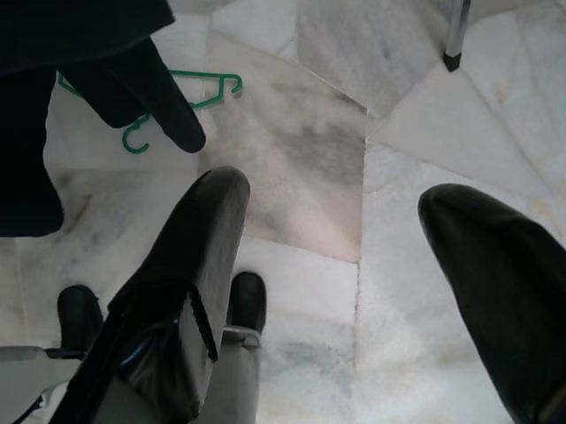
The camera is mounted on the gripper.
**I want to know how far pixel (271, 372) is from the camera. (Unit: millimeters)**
Around 630 millimeters.

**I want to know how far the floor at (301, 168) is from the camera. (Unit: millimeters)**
Around 661 millimeters.

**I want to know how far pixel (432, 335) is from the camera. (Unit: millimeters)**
Around 660 millimeters.

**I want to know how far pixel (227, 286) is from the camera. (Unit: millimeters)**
Around 79 millimeters.

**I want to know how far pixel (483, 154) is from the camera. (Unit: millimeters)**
Around 681 millimeters.

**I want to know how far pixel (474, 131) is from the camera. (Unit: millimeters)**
Around 683 millimeters.

